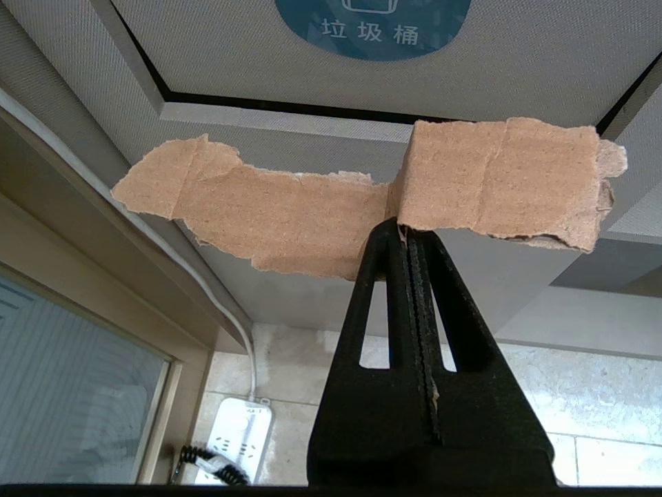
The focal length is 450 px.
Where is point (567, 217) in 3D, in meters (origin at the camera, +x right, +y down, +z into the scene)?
(0.051, -0.007, 0.095)

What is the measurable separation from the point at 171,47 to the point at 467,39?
157 mm

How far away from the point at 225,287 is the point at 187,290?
0.401 ft

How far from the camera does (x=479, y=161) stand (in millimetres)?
105

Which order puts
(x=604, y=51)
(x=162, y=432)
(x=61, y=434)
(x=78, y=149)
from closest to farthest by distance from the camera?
1. (x=604, y=51)
2. (x=78, y=149)
3. (x=61, y=434)
4. (x=162, y=432)

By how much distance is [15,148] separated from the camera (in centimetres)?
26.4

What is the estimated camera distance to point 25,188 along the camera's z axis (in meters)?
0.308

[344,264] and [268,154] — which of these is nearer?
[344,264]

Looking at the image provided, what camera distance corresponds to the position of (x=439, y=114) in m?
0.273

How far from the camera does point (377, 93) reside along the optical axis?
0.264 meters

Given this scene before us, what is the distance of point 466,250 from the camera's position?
0.434 m

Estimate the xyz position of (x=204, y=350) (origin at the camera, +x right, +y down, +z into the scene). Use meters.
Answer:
(-0.205, 0.167, 0.751)

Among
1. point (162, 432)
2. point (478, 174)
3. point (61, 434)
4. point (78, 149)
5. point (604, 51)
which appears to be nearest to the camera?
point (478, 174)

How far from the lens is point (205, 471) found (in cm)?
70.6

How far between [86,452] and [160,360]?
15.2cm

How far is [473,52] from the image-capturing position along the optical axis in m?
0.228

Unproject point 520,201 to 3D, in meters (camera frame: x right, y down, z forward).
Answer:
(0.043, -0.010, 0.098)

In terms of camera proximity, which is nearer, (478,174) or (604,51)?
(478,174)

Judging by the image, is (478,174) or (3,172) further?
(3,172)

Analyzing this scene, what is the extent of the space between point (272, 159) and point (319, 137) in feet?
0.147

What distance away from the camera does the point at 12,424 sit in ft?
1.338

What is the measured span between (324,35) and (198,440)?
0.704 metres

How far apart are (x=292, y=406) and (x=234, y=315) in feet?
0.699
